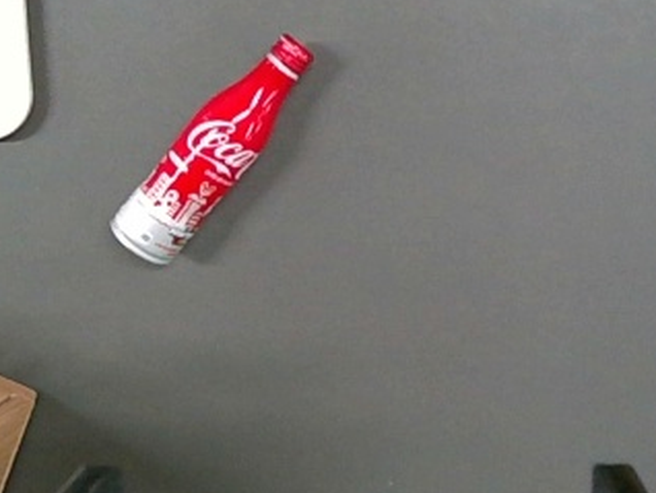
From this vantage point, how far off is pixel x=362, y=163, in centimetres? 59.6 cm
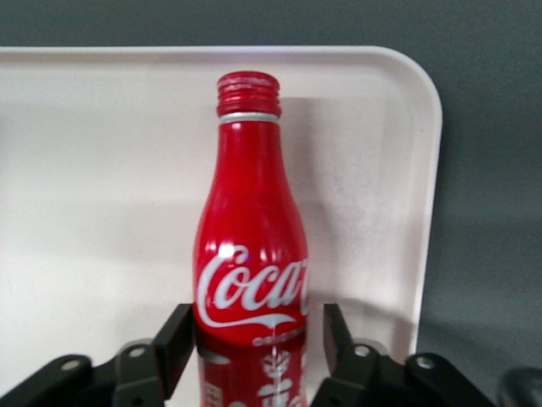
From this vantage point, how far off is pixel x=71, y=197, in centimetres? 20.3 cm
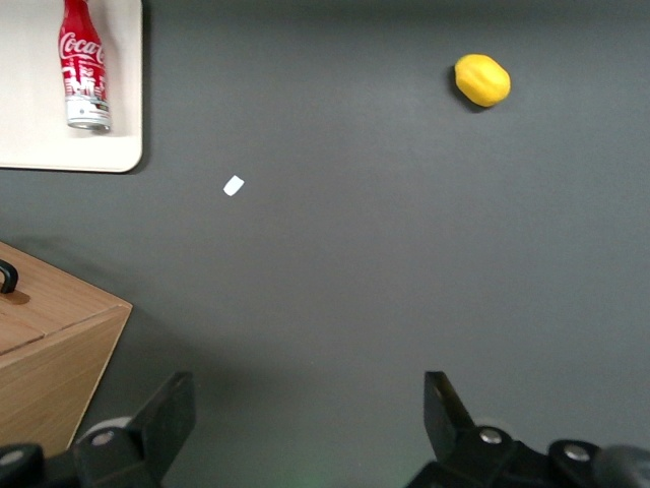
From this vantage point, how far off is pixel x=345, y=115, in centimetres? 57.1 cm
